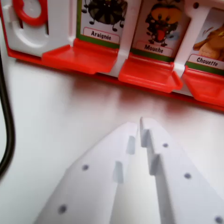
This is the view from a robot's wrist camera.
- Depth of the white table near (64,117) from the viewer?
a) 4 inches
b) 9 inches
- a)
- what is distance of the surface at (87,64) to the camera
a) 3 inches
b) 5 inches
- a)
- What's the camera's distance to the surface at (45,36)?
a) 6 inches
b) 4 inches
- b)
